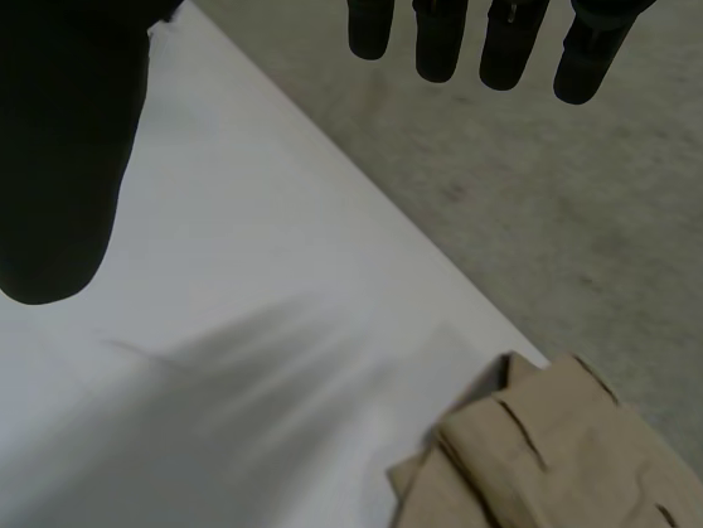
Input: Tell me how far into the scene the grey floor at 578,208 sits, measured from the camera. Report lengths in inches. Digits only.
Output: 24.2
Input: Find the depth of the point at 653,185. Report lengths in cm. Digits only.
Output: 57.8
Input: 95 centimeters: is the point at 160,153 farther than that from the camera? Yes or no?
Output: No.
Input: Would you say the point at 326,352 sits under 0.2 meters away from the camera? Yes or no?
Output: No.
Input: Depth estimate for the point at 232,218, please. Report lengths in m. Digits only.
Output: 0.388
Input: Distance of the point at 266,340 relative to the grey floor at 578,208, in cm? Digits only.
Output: 46.7
